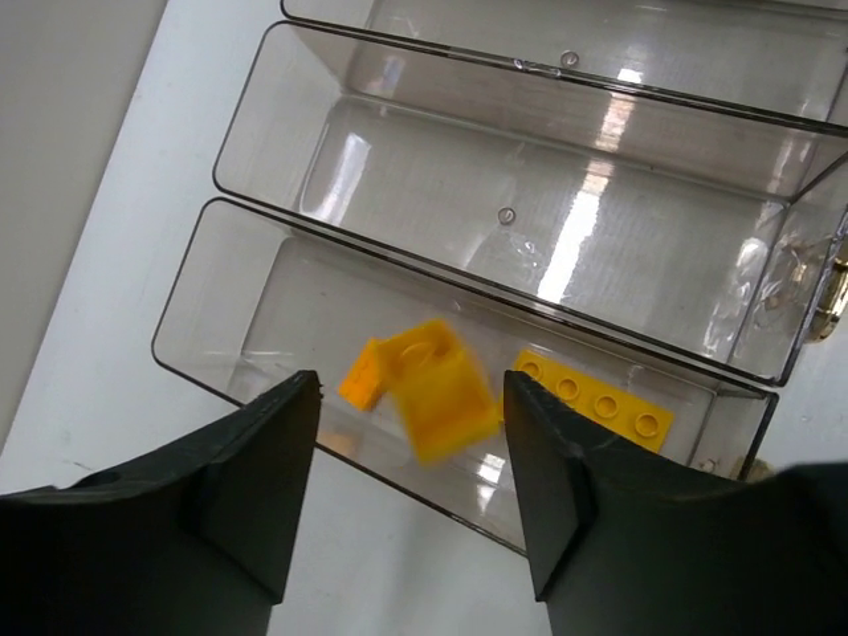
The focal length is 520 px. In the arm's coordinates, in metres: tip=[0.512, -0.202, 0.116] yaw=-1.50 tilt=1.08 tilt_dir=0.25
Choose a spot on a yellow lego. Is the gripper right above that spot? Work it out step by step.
Yellow lego: at (433, 380)
Going straight down, the gripper lands at: (449, 387)
Offset right in the picture: about -0.006 m
Offset up in the picture: about 0.002 m
Picture right, in the arm's axes = (cos(yaw), sin(yaw)) = (cos(-1.50), sin(-1.50)) = (0.071, -0.997)
Picture up, in the arm's axes = (-sin(yaw), cos(yaw)) = (0.997, 0.071)
Move = offset right * picture right + offset up * picture up = -0.006 * (0.071, -0.997) + 0.002 * (0.997, 0.071) = (0.002, 0.006) m
Target = tip + move = (0.512, -0.202) + (0.002, 0.006) = (0.514, -0.196) m
Distance to move = sqrt(0.002^2 + 0.006^2) = 0.006 m
Lined up (within 0.02 m)? 0.006 < 0.02, so yes
